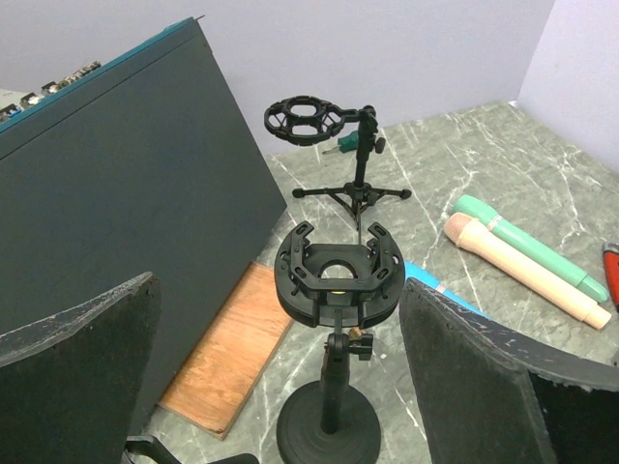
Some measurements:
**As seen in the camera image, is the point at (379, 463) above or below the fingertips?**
below

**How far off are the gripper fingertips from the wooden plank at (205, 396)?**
360 millimetres

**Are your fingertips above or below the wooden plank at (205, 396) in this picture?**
above

